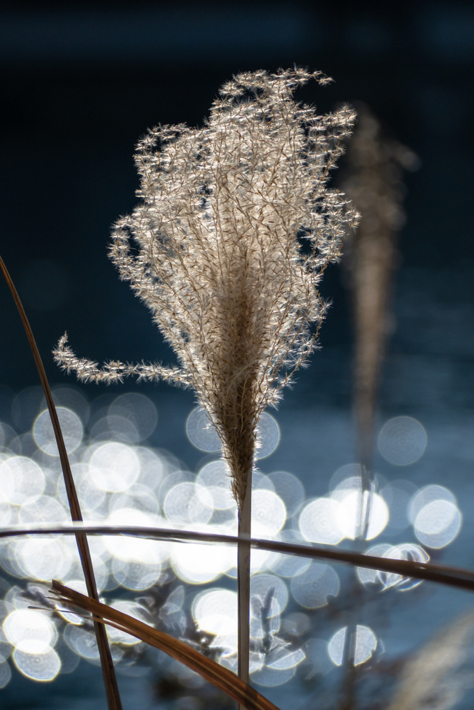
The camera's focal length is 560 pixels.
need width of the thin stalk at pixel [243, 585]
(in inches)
0.2 inches
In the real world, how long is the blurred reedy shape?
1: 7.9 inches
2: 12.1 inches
2
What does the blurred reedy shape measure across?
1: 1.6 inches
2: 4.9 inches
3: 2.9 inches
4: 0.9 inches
1
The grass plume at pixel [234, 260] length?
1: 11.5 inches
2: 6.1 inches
1
